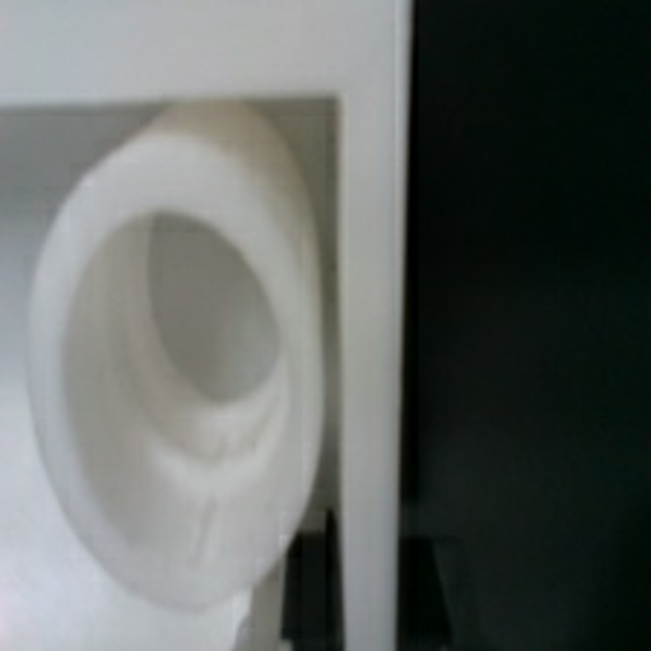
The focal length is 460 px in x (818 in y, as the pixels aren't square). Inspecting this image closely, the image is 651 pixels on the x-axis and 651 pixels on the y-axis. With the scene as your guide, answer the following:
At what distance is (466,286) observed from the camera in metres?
0.097

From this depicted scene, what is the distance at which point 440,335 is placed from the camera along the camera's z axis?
98 mm

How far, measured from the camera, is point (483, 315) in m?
0.098
